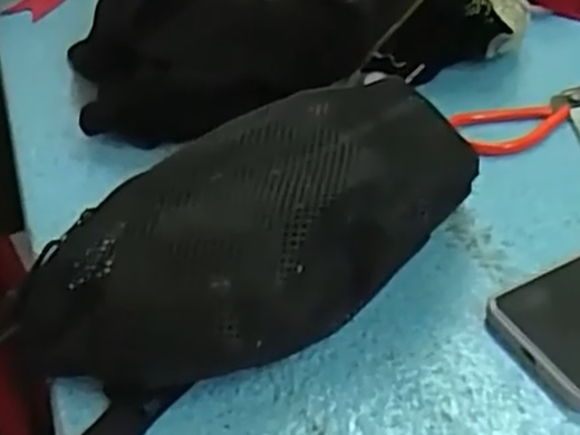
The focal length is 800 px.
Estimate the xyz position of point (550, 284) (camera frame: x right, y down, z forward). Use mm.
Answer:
(138, 36, 425)

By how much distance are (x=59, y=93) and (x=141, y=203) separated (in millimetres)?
266

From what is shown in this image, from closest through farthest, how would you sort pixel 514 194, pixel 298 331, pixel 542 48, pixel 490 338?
pixel 298 331 → pixel 490 338 → pixel 514 194 → pixel 542 48

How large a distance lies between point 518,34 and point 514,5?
25 millimetres

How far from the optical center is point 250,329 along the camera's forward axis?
361 mm

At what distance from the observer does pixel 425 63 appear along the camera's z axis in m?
0.604

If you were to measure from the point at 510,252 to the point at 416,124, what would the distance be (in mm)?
92

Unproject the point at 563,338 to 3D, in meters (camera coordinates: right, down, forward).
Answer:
(0.136, 0.060, 0.399)

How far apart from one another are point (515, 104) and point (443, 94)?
0.170ft

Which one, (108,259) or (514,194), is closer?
(108,259)

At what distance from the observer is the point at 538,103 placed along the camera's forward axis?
1.855ft

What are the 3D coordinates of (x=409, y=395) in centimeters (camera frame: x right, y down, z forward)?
(5.8, 8.6, 39.4)

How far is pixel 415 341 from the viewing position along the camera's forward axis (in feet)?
1.363

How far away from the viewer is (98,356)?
377 millimetres

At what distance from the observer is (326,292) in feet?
1.216

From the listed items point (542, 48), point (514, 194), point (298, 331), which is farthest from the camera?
point (542, 48)

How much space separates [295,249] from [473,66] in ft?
1.013

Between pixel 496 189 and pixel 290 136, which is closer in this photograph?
pixel 290 136

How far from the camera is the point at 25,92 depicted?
2.052ft

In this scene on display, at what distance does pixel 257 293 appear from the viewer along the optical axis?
0.365 m

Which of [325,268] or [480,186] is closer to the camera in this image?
[325,268]

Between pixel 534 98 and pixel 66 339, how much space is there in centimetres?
36.4

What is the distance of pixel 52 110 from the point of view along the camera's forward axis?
23.42 inches
